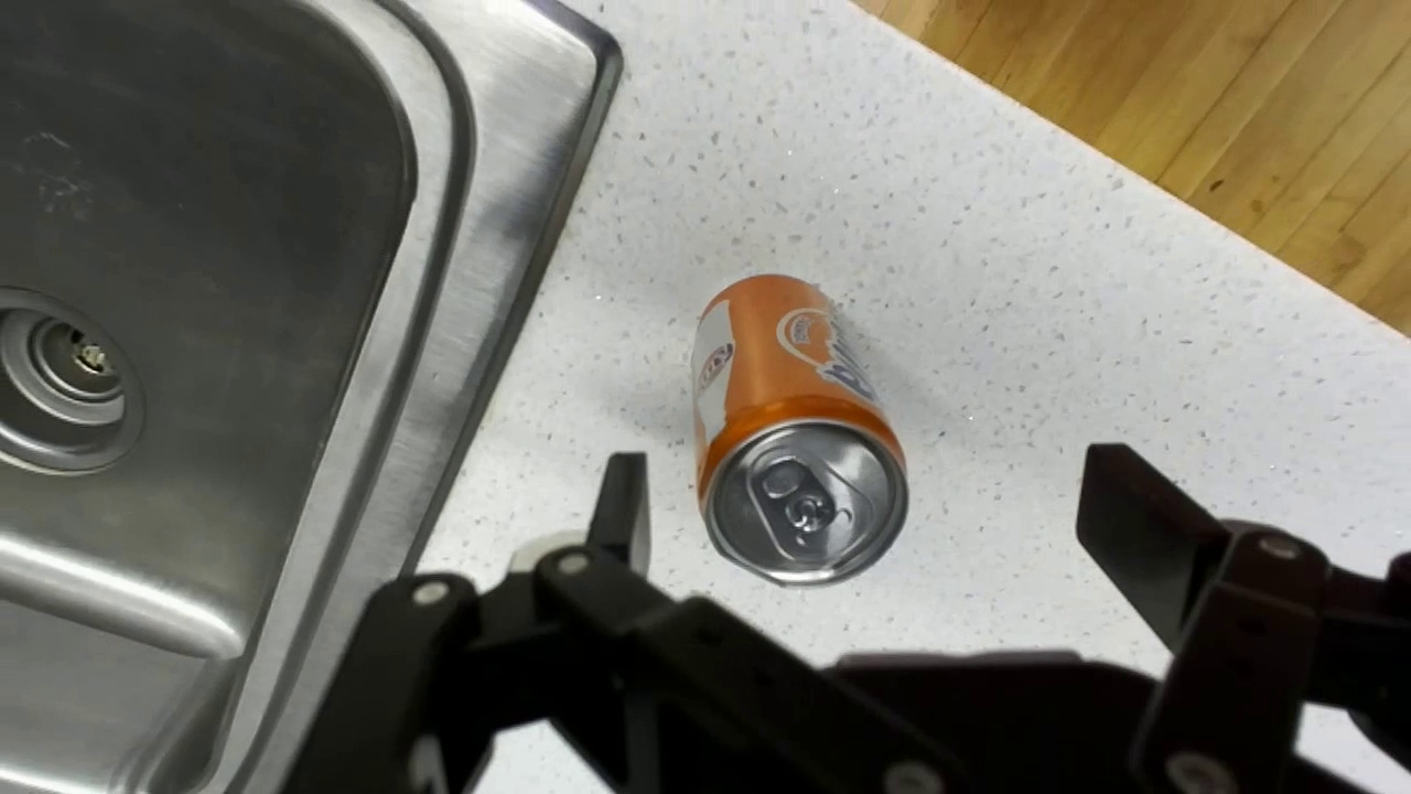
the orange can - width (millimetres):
50
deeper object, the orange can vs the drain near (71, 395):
drain
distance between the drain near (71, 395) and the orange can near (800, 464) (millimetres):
487
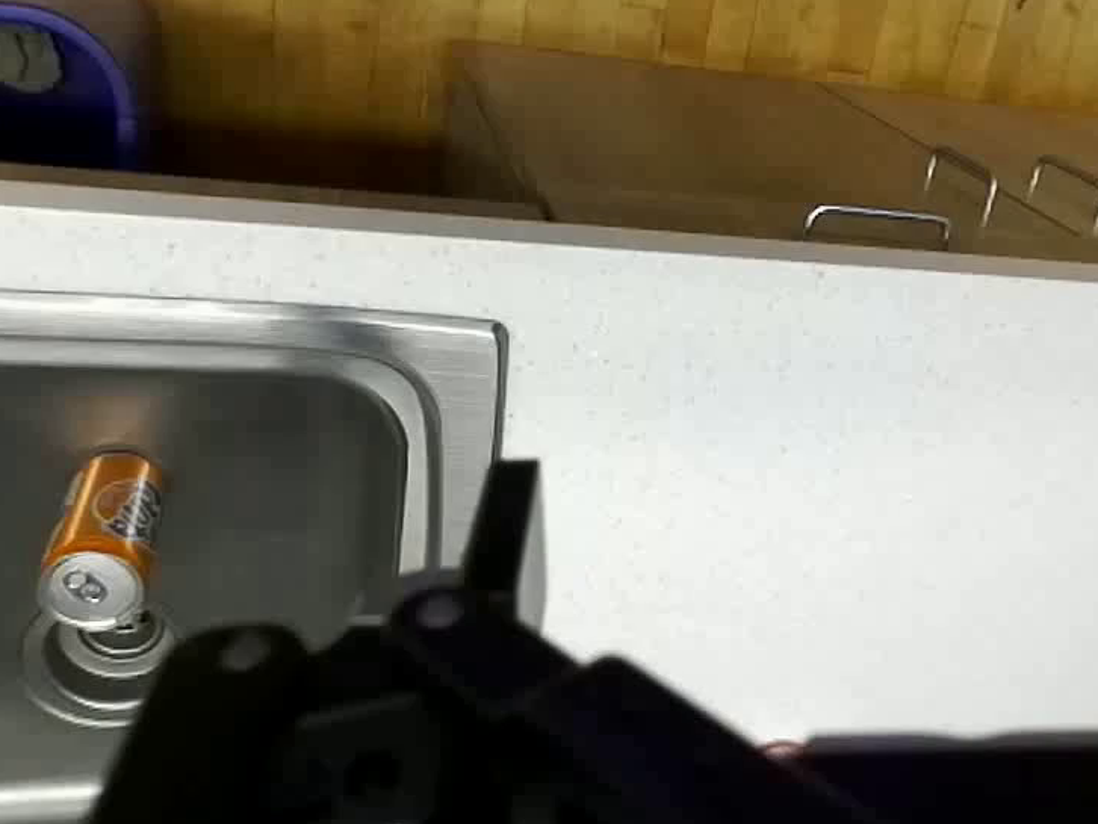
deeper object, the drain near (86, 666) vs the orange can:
drain
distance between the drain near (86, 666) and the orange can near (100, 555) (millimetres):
230
